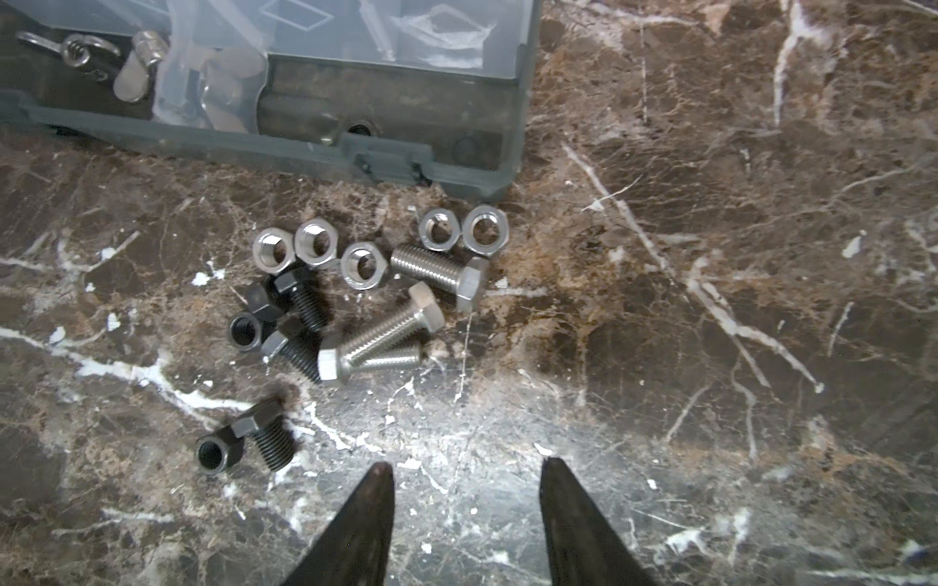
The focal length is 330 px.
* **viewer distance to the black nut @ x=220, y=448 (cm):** 19
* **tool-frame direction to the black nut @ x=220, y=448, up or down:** down
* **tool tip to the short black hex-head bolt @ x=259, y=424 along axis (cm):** 6
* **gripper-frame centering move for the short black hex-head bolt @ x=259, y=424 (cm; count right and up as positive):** -11, -5
